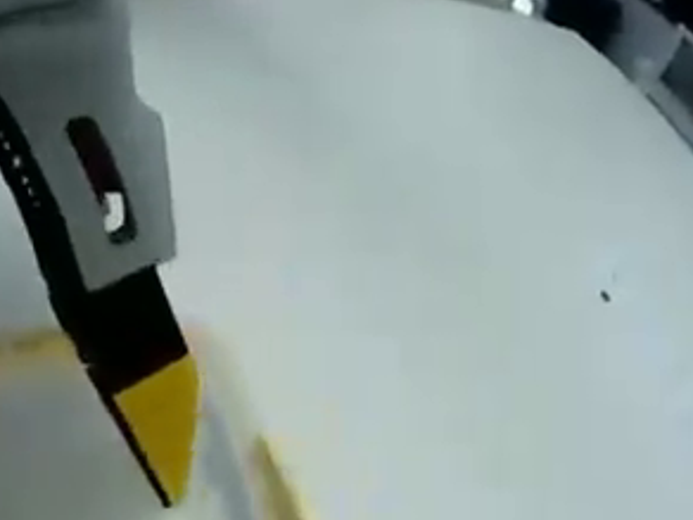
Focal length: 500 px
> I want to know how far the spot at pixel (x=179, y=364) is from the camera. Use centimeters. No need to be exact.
The depth is 11cm.
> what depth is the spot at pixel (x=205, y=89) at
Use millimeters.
377mm.
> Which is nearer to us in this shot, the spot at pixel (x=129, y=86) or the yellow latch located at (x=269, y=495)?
Looks like the spot at pixel (x=129, y=86).
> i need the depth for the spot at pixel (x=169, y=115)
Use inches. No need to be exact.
Depth: 14in.
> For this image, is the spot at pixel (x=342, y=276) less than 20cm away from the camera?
No.
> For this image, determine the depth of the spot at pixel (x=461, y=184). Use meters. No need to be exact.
0.39m, roughly.
